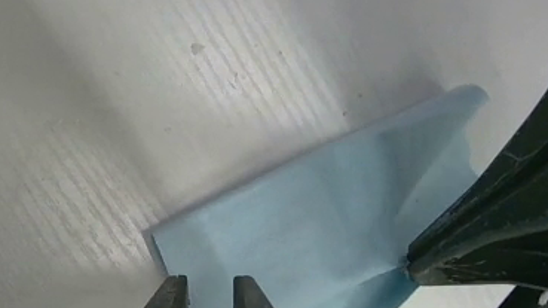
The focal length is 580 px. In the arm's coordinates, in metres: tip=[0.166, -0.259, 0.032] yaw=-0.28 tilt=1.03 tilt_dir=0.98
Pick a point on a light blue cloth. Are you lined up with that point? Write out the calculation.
Light blue cloth: at (324, 225)
Where the gripper would land if lowered vertically: (172, 284)
Offset right in the picture: about 0.054 m
Offset up in the picture: about 0.019 m
Picture right, in the arm's axes = (cos(yaw), sin(yaw)) = (cos(-0.28), sin(-0.28)) = (0.961, -0.276)
Picture up, in the arm's axes = (-sin(yaw), cos(yaw)) = (0.276, 0.961)
Move = offset right * picture right + offset up * picture up = 0.054 * (0.961, -0.276) + 0.019 * (0.276, 0.961) = (0.057, 0.003) m
Goal = tip + move = (0.166, -0.259) + (0.057, 0.003) = (0.223, -0.256) m
Length of the move = sqrt(0.057^2 + 0.003^2) = 0.057 m
Lined up (within 0.02 m)? 0.057 >= 0.02, so no
